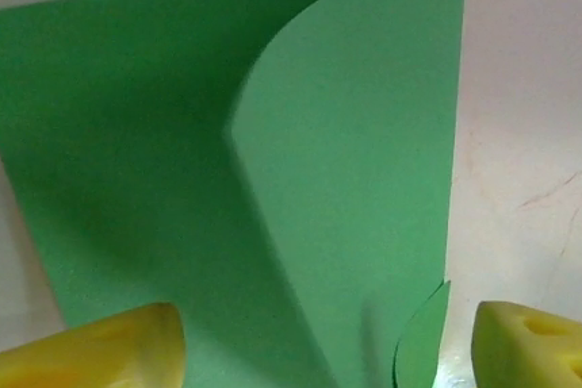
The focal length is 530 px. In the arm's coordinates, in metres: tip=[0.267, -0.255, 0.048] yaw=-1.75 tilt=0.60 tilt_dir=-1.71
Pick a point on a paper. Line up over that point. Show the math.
Paper: pixel (108, 91)
Where the gripper would land: (253, 250)
Offset right in the image ≈ -0.023 m
Offset up in the image ≈ 0.041 m
Image right, in the arm's axes = (cos(yaw), sin(yaw)) = (cos(-1.75), sin(-1.75)) = (-0.178, -0.984)
Image up, in the arm's axes = (-sin(yaw), cos(yaw)) = (0.984, -0.178)
Move = offset right * image right + offset up * image up = -0.023 * (-0.178, -0.984) + 0.041 * (0.984, -0.178) = (0.044, 0.015) m
New position = tip + move = (0.267, -0.255) + (0.044, 0.015) = (0.311, -0.240) m
Distance to move = sqrt(0.044^2 + 0.015^2) = 0.046 m
Lined up before the move (within 0.02 m)? 0.046 >= 0.02, so no
